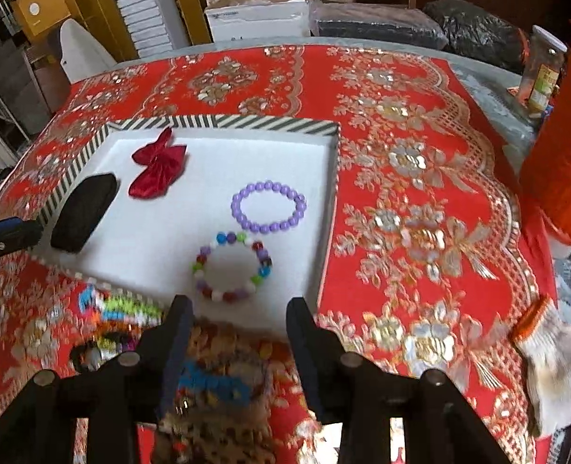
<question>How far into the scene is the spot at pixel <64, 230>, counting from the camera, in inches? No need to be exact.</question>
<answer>The spot at pixel <64, 230> lies at roughly 10 inches from the camera.</answer>
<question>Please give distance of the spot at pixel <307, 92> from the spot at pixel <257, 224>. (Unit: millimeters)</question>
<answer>A straight line from the spot at pixel <307, 92> to the spot at pixel <257, 224> would be 251 millimeters long.</answer>
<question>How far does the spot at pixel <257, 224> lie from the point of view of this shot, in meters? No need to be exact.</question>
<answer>The spot at pixel <257, 224> lies at roughly 0.26 meters from the camera.</answer>
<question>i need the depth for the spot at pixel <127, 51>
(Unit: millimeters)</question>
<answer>Looking through the camera, the spot at pixel <127, 51> is about 962 millimeters away.</answer>
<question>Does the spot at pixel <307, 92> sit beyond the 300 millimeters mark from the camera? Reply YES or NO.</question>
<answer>YES</answer>
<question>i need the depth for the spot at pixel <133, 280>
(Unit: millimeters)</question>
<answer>The distance between the lens and the spot at pixel <133, 280> is 245 millimeters.</answer>
